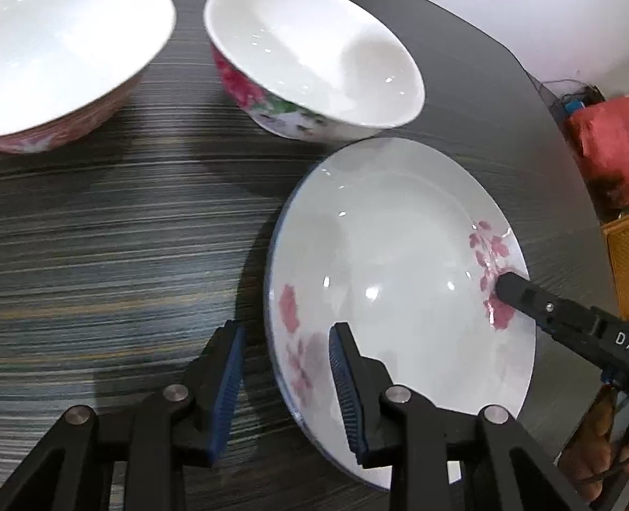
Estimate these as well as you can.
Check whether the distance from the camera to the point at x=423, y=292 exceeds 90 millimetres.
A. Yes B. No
A
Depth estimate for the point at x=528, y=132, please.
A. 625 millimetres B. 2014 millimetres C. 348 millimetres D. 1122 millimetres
C
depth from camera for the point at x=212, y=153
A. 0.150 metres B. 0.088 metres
A
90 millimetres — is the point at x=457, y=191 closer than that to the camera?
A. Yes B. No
B
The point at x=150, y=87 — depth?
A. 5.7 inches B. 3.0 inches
A
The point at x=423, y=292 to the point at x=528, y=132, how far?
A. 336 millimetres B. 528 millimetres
A
